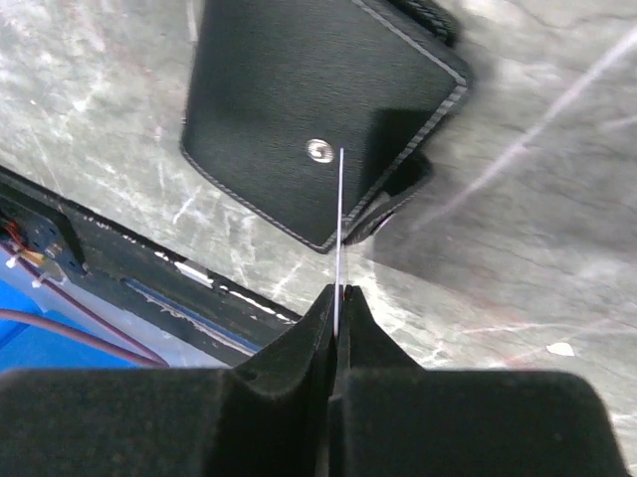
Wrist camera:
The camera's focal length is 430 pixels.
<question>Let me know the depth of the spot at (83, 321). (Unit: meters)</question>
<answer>0.503 meters</answer>
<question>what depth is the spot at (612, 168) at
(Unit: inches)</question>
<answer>4.5 inches</answer>
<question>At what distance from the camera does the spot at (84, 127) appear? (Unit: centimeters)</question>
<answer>24.3 centimeters</answer>
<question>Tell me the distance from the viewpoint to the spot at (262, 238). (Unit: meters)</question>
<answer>0.228 meters</answer>
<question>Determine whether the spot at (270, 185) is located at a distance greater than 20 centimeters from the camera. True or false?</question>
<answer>False</answer>
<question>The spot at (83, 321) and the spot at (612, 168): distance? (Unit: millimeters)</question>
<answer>530 millimeters</answer>
